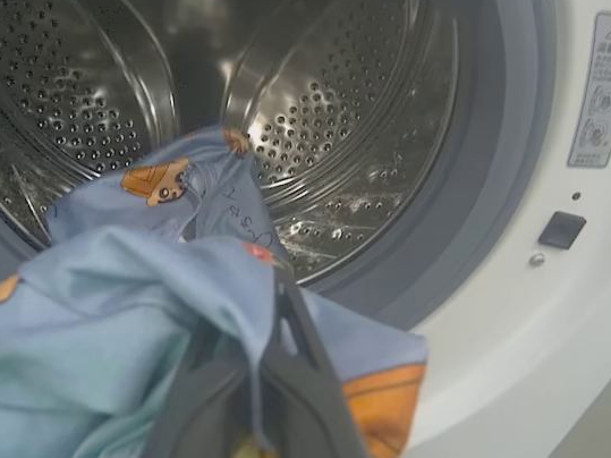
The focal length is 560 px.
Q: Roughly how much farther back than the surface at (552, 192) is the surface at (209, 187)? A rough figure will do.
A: About 81 mm.
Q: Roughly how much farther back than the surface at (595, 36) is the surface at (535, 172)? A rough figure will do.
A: About 43 mm.
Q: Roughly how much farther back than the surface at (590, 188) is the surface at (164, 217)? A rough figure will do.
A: About 49 mm.
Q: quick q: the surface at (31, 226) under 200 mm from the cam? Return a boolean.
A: False
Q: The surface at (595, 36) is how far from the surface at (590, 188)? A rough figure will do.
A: About 91 mm.
